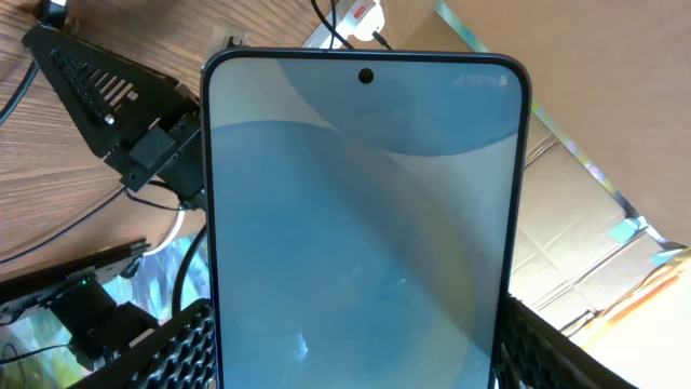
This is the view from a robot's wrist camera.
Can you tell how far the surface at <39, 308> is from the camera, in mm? 469 mm
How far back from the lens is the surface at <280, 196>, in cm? 8.3 cm
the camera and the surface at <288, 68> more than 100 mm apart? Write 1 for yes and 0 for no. 0
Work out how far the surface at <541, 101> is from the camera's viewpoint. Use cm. 79.4 cm
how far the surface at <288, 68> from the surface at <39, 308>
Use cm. 59.1 cm
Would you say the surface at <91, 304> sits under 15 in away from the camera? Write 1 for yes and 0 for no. 0
